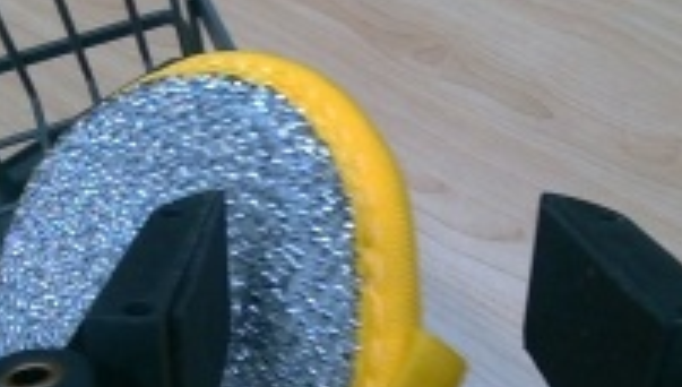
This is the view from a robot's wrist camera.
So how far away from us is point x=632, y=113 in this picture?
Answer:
0.297 metres.
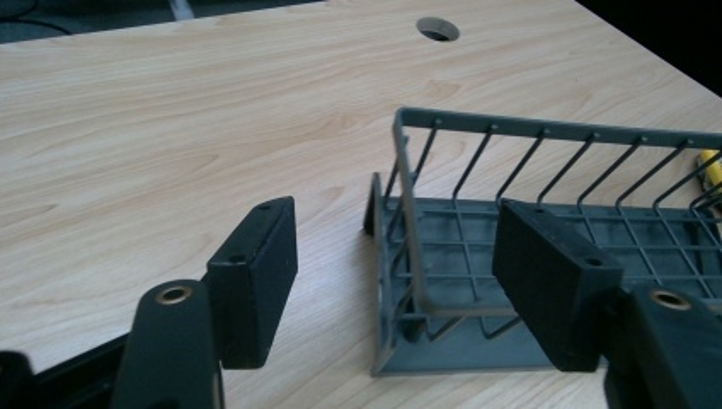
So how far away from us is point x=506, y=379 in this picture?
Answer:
0.204 metres.
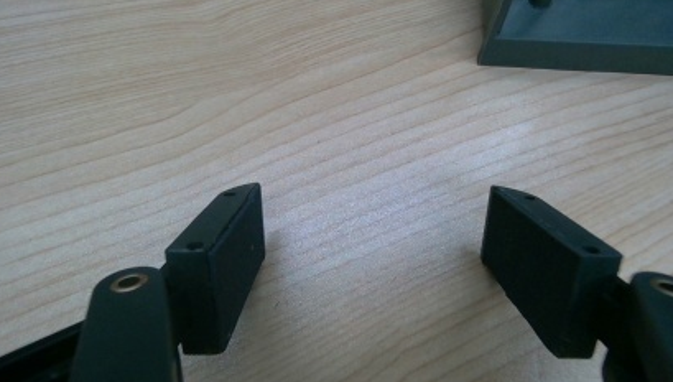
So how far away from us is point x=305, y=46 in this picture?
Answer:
0.152 metres.
